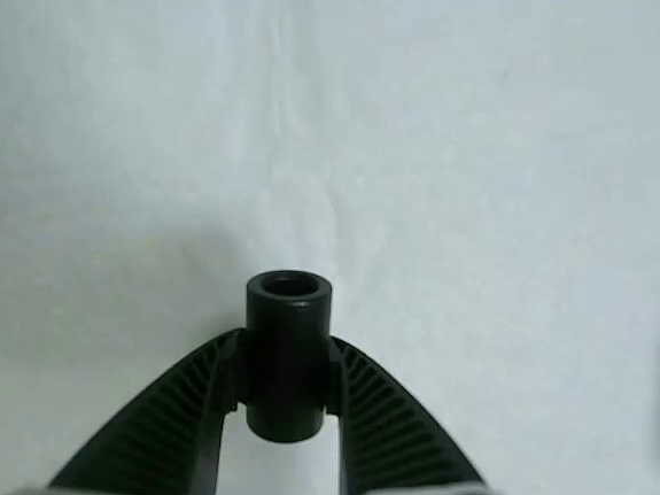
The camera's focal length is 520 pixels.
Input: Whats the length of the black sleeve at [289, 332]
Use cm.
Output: Roughly 4.4 cm.
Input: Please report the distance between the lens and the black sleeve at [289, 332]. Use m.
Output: Roughly 0.121 m.
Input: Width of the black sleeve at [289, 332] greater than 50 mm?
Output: Nope.
